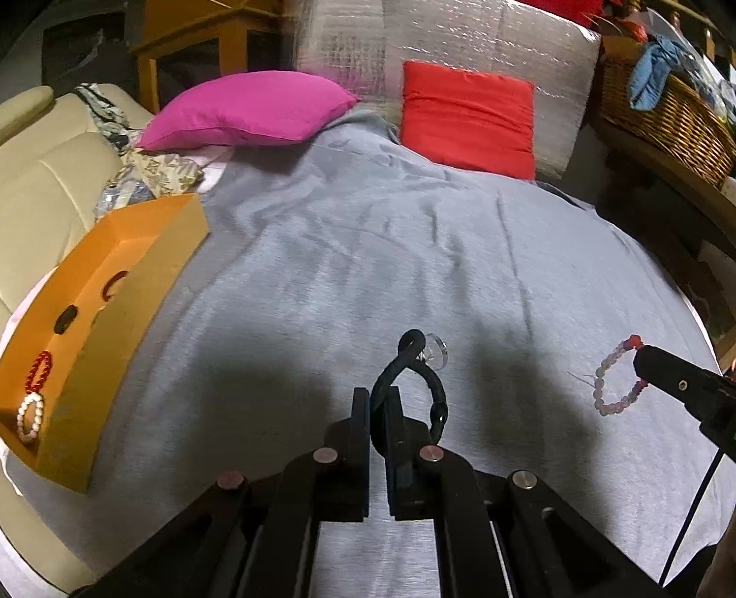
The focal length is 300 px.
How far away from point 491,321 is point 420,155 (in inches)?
21.70

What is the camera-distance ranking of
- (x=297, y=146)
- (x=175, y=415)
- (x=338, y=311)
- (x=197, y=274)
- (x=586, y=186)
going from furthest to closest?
(x=586, y=186) → (x=297, y=146) → (x=197, y=274) → (x=338, y=311) → (x=175, y=415)

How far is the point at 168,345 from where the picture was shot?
23.2 cm

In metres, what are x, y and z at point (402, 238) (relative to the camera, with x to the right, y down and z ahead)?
(0.043, -0.075, 0.369)

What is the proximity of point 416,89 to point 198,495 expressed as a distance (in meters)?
0.977

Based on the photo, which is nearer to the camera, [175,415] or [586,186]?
[175,415]

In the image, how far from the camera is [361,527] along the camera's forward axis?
0.485 feet

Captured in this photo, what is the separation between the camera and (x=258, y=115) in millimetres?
405

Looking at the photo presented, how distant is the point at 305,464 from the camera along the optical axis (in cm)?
7.1

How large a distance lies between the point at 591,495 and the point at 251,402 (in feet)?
0.907

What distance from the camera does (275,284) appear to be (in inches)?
11.80

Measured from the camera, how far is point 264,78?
1.552 feet

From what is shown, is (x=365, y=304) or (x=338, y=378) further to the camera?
(x=365, y=304)

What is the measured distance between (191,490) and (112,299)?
175 mm

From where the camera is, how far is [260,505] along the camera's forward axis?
6.1cm

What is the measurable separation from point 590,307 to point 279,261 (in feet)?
1.242

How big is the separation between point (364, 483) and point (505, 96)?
98.6 centimetres

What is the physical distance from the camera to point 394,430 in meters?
0.088

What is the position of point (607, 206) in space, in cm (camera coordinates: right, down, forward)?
(92.7, -37.9, 86.2)

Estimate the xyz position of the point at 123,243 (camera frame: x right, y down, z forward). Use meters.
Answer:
(-0.397, -0.098, 0.368)

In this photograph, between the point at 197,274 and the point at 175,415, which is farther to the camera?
the point at 197,274

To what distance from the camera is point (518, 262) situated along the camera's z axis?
353 millimetres

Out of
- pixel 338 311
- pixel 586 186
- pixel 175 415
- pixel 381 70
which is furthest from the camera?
pixel 586 186
